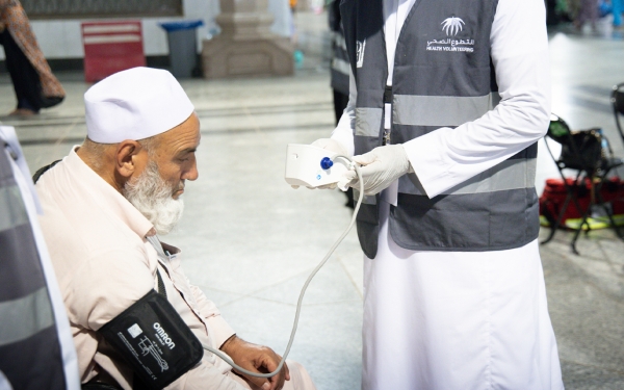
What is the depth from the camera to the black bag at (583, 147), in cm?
437.5
